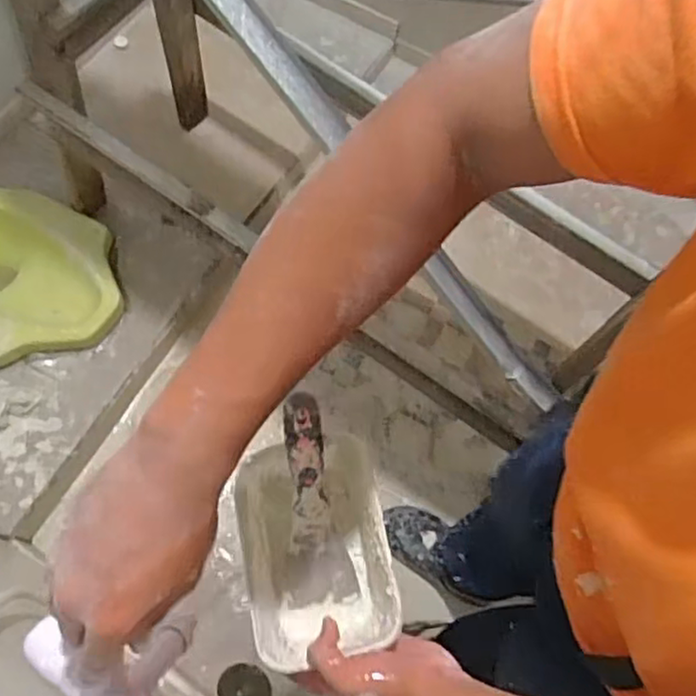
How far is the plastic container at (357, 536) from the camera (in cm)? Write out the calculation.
Endpoints: (264, 448), (307, 670)
True size ≈ 19.6 cm
Size in the image = √((307 - 264)² + (670 - 448)²) = 226 px
Focal length ≈ 670 px
Depth = focal length × true size / size in the image = 670 × 19.6 / 226 = 58.1 cm
